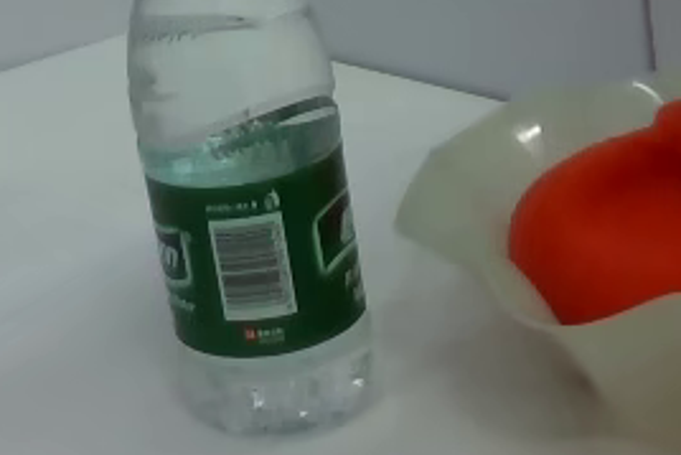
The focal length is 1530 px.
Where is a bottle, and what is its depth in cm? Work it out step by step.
Position in the image: (232, 85)
Edge pixels: (141, 147), (337, 114)
Apparent span = √((337 − 141)² + (147 − 114)²) = 199 px
Real span ≈ 5.7 cm
Depth = focal length × real span ÷ apparent span = 1530 × 5.7 ÷ 199 = 43.8 cm
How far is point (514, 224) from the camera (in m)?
0.475
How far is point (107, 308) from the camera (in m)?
0.576
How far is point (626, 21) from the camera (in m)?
0.637
